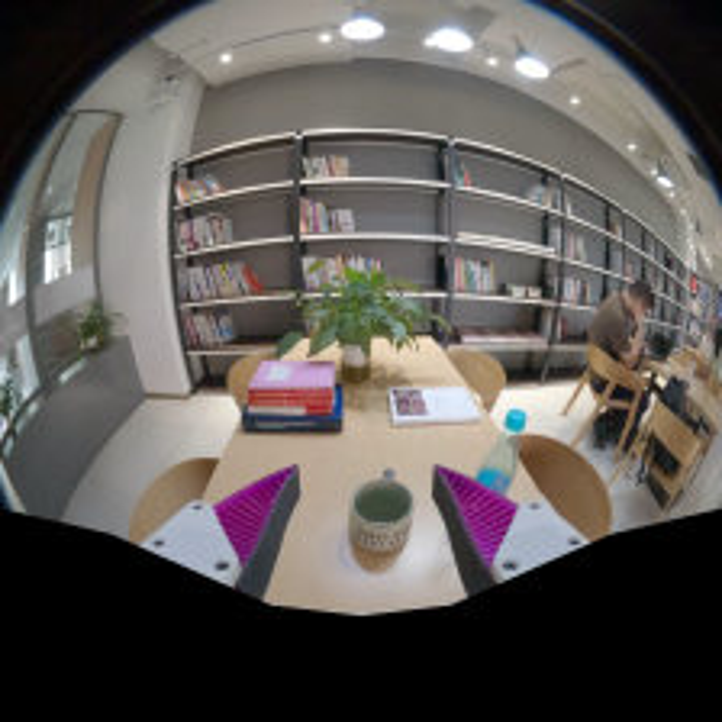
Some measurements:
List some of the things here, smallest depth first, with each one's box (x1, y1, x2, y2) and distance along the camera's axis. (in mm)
- plastic water bottle: [477, 409, 525, 496], 349 mm
- green ceramic mug: [348, 471, 413, 551], 434 mm
- wooden chair: [519, 435, 612, 542], 540 mm
- wooden chair: [129, 458, 219, 545], 550 mm
- dark blue book: [242, 384, 342, 432], 648 mm
- pink book: [248, 361, 335, 393], 692 mm
- white book: [390, 387, 480, 425], 754 mm
- green potted plant: [274, 268, 451, 384], 766 mm
- wooden chair: [226, 351, 274, 406], 970 mm
- wooden chair: [448, 348, 506, 413], 1119 mm

